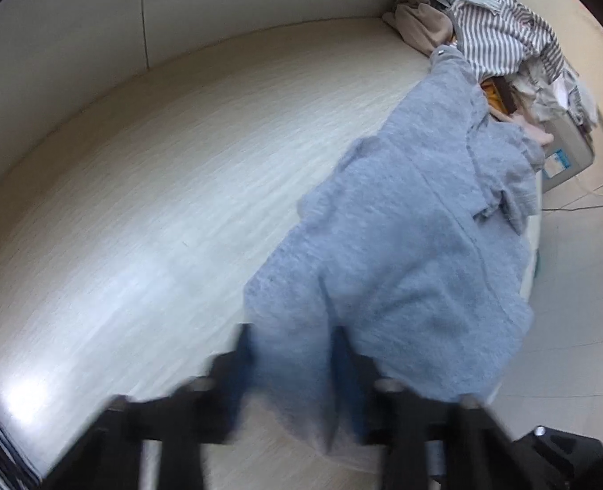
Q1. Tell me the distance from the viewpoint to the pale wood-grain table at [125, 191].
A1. roughly 14.0 cm

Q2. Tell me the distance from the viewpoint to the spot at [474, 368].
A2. roughly 14.1 cm

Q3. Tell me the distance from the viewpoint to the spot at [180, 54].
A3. roughly 18.4 cm

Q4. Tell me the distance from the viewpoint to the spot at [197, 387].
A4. roughly 7.6 cm

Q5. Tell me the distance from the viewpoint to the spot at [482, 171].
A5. roughly 20.8 cm

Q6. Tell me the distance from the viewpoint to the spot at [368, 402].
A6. roughly 7.4 cm

